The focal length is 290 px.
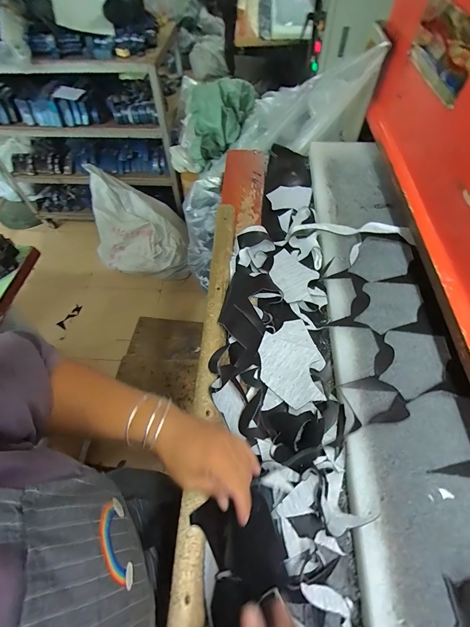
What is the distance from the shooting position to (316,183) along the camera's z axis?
77.7 cm

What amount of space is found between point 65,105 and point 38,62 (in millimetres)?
248

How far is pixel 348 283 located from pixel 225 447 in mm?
402

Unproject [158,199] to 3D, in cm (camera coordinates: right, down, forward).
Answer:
(-49.4, -73.4, 187.7)

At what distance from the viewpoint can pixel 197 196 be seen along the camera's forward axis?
1.077 m

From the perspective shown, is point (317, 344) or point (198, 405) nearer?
point (198, 405)

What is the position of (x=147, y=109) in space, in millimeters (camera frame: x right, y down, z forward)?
(-447, -1039, 1483)

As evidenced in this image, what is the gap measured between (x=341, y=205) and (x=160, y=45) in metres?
1.221

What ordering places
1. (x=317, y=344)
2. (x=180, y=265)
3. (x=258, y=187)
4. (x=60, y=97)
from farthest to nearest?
(x=180, y=265)
(x=60, y=97)
(x=258, y=187)
(x=317, y=344)

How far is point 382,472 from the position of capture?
0.401 m

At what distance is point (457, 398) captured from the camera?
44.3 cm

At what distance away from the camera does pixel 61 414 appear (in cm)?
34.9

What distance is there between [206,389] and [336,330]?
10.03 inches

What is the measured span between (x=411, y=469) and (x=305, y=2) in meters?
2.263

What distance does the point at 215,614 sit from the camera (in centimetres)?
33.6

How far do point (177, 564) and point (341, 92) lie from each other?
1.027m

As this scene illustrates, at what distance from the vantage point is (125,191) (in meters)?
1.622

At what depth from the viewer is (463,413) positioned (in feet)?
1.424

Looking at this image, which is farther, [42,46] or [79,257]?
[79,257]

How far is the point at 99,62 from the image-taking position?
3.738ft

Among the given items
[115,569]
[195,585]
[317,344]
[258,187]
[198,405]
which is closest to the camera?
[115,569]

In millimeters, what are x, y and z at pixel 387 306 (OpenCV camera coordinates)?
(284, -13, 541)
